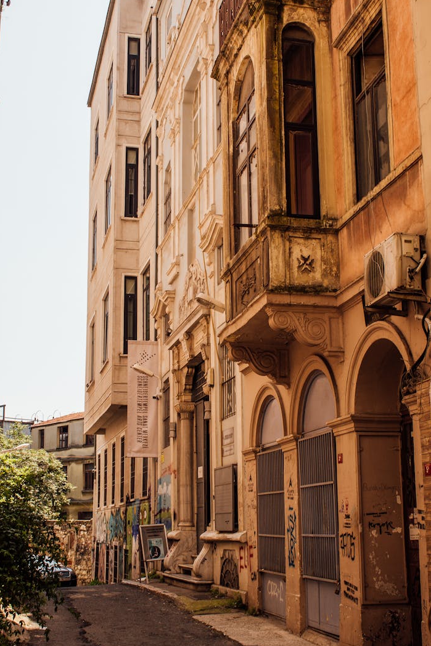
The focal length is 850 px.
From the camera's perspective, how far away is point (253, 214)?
11.9 m

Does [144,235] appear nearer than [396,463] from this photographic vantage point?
No

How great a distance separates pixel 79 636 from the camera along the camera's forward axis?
38.5 feet

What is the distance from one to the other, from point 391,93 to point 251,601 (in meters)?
8.01

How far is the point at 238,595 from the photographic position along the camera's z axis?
13.7m

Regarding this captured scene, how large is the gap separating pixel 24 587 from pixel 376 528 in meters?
3.72

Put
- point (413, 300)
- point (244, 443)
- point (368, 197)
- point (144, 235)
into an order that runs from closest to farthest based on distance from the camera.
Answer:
1. point (413, 300)
2. point (368, 197)
3. point (244, 443)
4. point (144, 235)

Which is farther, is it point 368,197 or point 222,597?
point 222,597

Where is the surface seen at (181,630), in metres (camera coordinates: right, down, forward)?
(-0.47, 4.25, 11.73)

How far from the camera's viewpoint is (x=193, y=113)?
20514 millimetres

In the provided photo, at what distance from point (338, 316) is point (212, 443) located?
6.90 meters

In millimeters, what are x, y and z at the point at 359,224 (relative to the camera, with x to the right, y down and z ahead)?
(1660, -1140, 9864)

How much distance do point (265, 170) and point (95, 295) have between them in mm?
22140

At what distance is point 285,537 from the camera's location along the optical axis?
1180 cm

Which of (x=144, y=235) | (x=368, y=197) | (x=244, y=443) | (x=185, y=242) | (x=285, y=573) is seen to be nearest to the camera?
(x=368, y=197)

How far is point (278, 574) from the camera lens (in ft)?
39.9

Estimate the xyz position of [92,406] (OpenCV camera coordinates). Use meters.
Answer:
(-4.54, 3.06, 31.31)

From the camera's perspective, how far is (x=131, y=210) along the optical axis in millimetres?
27973

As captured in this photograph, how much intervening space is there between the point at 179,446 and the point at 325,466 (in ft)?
30.2

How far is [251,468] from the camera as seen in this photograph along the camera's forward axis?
538 inches

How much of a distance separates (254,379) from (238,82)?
4660 millimetres

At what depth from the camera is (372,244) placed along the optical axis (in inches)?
372

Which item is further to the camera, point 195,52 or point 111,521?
point 111,521
